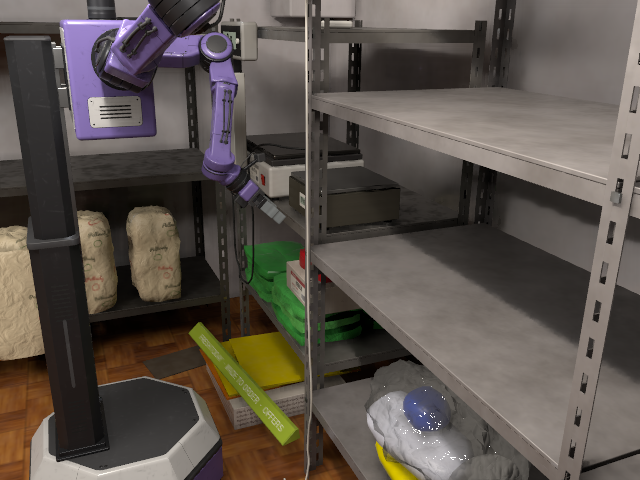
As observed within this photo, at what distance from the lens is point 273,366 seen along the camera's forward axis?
2.27 meters

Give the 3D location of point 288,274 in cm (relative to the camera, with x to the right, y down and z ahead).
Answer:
(-10.1, 11.1, 197.2)

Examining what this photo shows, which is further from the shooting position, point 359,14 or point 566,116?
point 359,14

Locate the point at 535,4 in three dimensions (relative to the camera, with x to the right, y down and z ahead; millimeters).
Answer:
(580, -633, 1651)

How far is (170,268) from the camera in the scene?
7.825 ft

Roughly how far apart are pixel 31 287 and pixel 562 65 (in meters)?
1.86

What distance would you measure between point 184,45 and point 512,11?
2.902 ft

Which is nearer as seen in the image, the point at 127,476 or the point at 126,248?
the point at 127,476

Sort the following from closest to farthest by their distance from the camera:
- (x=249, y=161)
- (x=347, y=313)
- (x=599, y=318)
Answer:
(x=599, y=318) < (x=347, y=313) < (x=249, y=161)

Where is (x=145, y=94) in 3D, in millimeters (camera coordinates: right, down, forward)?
(-376, -314, 1324)

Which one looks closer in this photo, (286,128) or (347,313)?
(347,313)

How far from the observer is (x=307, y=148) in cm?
149.3

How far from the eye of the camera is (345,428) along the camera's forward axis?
163.7cm

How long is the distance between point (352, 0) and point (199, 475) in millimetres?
1940

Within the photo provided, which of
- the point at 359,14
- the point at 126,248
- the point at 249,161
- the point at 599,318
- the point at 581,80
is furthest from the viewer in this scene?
the point at 126,248

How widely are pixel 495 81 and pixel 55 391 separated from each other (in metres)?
1.42

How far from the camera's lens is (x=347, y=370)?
7.363 ft

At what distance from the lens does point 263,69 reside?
2788 mm

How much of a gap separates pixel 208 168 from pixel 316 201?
29.2cm

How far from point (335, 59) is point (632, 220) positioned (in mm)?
1744

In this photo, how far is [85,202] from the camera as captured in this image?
8.751ft

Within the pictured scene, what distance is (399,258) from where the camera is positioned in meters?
1.56

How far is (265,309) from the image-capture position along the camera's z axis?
7.200 feet
